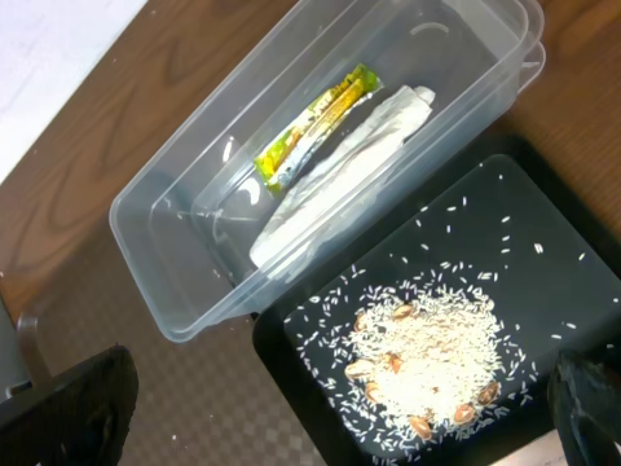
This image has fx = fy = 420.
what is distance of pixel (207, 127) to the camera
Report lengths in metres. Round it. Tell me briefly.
Pixel (207, 127) appears at a camera distance of 0.34 m.

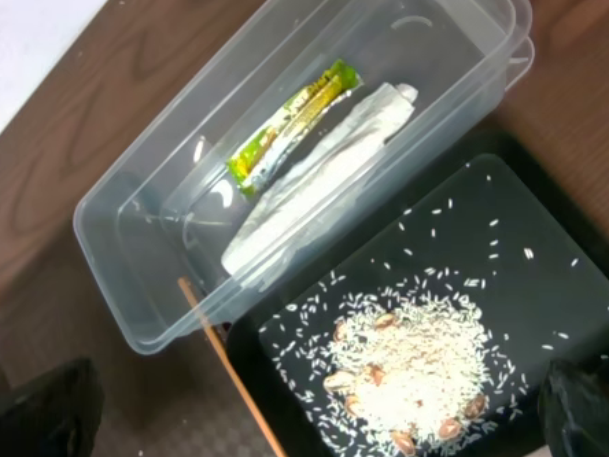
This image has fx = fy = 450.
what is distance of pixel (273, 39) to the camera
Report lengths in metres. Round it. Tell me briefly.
Pixel (273, 39) appears at a camera distance of 0.36 m.

